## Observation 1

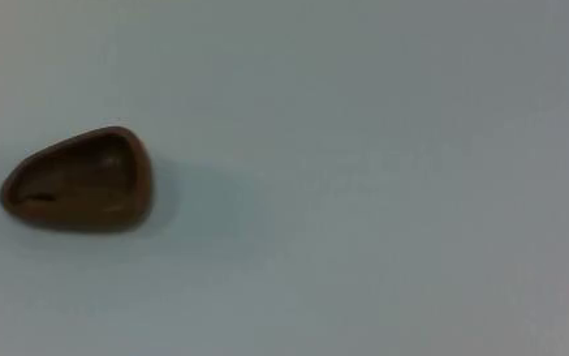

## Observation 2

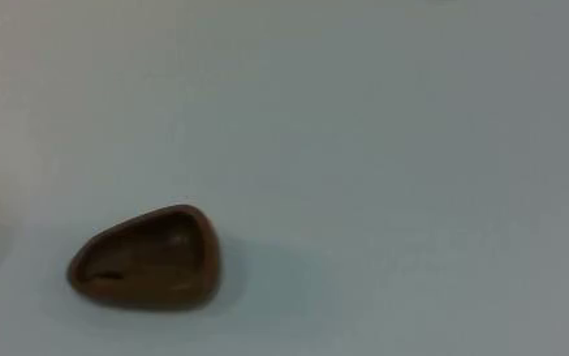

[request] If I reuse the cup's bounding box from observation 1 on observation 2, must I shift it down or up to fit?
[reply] Down
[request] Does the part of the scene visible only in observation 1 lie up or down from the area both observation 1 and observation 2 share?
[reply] Down
